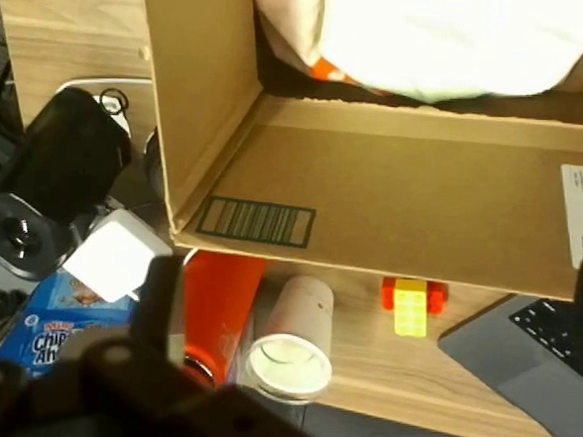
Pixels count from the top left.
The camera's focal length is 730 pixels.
1. the cup at (x=287, y=360) how wide
7.8cm.
2. The cup at (x=287, y=360): how long?
13.6cm.
3. Tell me the distance from the viewpoint to the cup at (x=287, y=360).
78.6cm.
4. Compute the depth of the laptop in camera coordinates.
79.8cm.
